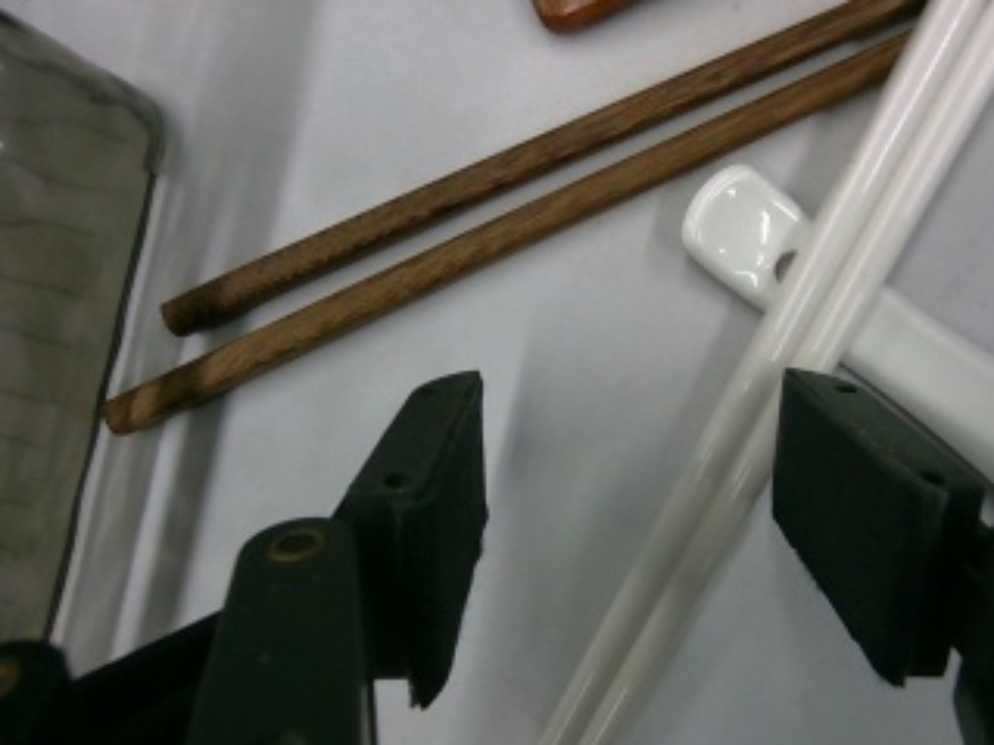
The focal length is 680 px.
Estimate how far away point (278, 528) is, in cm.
6.8
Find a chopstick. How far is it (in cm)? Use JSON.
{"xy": [447, 263], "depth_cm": 11.7}
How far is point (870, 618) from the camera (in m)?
0.07
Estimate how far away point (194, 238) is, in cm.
12.7
